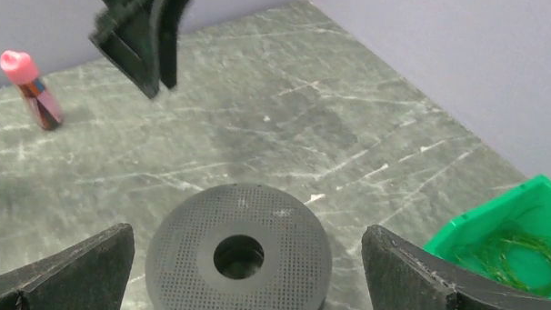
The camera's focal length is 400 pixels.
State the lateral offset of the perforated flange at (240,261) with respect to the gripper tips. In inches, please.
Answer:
About 0.8 inches left, I think.
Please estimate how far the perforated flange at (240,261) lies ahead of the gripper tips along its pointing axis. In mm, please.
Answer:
148 millimeters from the fingertips.
